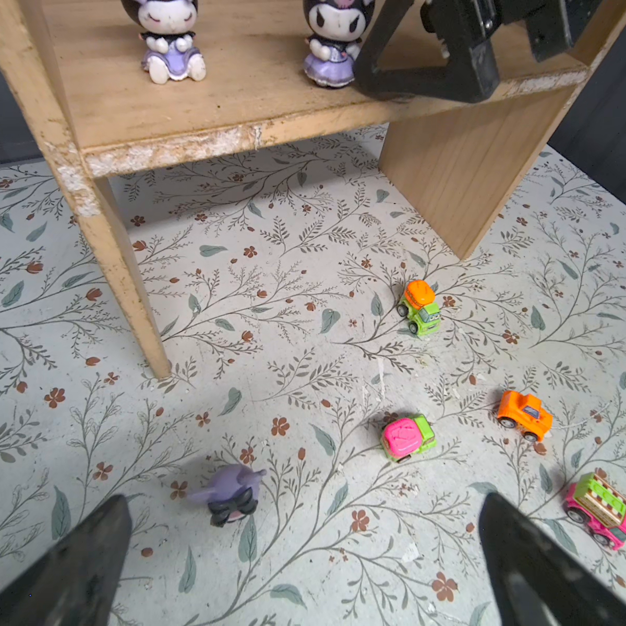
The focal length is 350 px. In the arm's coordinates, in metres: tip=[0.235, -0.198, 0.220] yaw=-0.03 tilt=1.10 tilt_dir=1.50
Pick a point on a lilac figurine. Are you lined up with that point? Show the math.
Lilac figurine: pixel (232, 490)
Going straight down, the gripper lands at: (274, 564)
Offset right in the picture ≈ -0.032 m
Offset up in the picture ≈ 0.037 m
Picture right, in the arm's axes = (cos(yaw), sin(yaw)) = (cos(-0.03), sin(-0.03)) = (1.000, -0.030)
Picture up, in the arm's axes = (-sin(yaw), cos(yaw)) = (0.030, 1.000)
Move = offset right * picture right + offset up * picture up = -0.032 * (1.000, -0.030) + 0.037 * (0.030, 1.000) = (-0.031, 0.038) m
New position = tip + move = (0.235, -0.198) + (-0.031, 0.038) = (0.204, -0.160) m
Distance to move = sqrt((-0.031)^2 + 0.038^2) = 0.049 m
Lined up (within 0.02 m)? 0.049 >= 0.02, so no
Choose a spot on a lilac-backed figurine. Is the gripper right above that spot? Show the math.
Lilac-backed figurine: pixel (173, 59)
Going straight down, the gripper lands at: (274, 564)
Offset right in the picture ≈ -0.070 m
Offset up in the picture ≈ 0.198 m
Picture right, in the arm's axes = (cos(yaw), sin(yaw)) = (cos(-0.03), sin(-0.03)) = (1.000, -0.030)
Picture up, in the arm's axes = (-sin(yaw), cos(yaw)) = (0.030, 1.000)
Move = offset right * picture right + offset up * picture up = -0.070 * (1.000, -0.030) + 0.198 * (0.030, 1.000) = (-0.064, 0.200) m
New position = tip + move = (0.235, -0.198) + (-0.064, 0.200) = (0.171, 0.002) m
Distance to move = sqrt((-0.064)^2 + 0.200^2) = 0.210 m
Lined up (within 0.02 m)? 0.210 >= 0.02, so no
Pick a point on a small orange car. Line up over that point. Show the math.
Small orange car: pixel (520, 411)
Going straight down, the gripper lands at: (274, 564)
Offset right in the picture ≈ 0.223 m
Offset up in the picture ≈ 0.110 m
Picture right, in the arm's axes = (cos(yaw), sin(yaw)) = (cos(-0.03), sin(-0.03)) = (1.000, -0.030)
Picture up, in the arm's axes = (-sin(yaw), cos(yaw)) = (0.030, 1.000)
Move = offset right * picture right + offset up * picture up = 0.223 * (1.000, -0.030) + 0.110 * (0.030, 1.000) = (0.226, 0.103) m
New position = tip + move = (0.235, -0.198) + (0.226, 0.103) = (0.461, -0.095) m
Distance to move = sqrt(0.226^2 + 0.103^2) = 0.248 m
Lined up before moving (within 0.02 m)? 0.248 >= 0.02, so no
